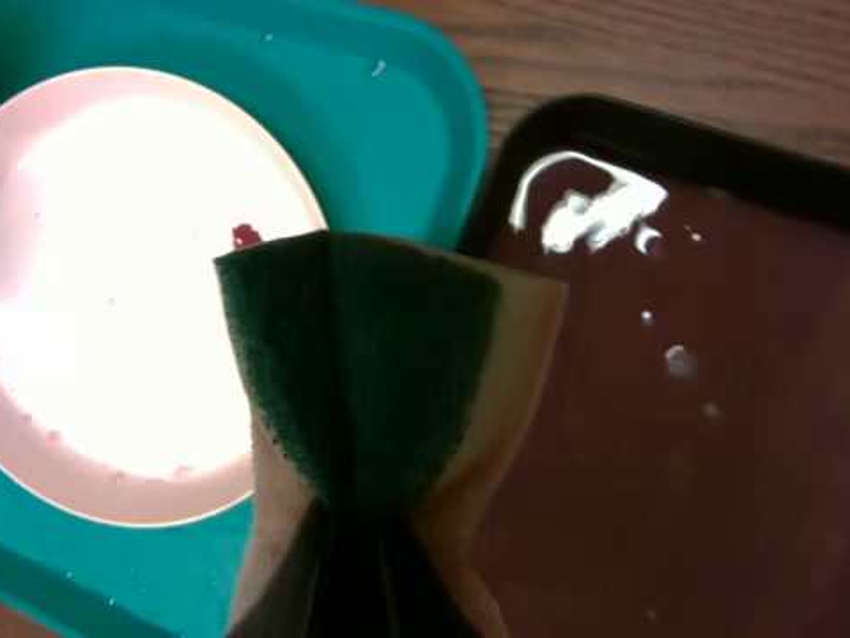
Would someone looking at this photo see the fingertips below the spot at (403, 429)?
yes
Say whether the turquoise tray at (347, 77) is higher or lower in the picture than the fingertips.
higher
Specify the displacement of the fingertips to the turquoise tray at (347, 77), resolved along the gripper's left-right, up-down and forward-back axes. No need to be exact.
0 centimetres to the left / 6 centimetres up / 17 centimetres forward
